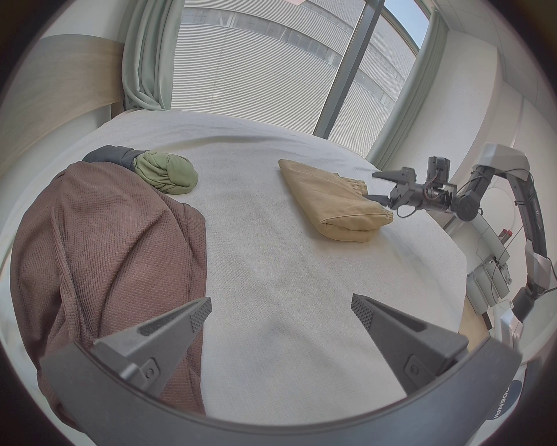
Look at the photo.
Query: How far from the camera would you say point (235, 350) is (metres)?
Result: 0.112 m
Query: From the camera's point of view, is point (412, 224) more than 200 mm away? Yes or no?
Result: yes
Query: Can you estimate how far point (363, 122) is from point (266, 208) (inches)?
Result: 66.7 in
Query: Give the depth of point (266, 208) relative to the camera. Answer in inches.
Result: 10.6 in
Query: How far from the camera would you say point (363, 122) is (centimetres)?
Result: 126.1 cm
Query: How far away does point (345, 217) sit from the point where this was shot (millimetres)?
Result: 242 mm
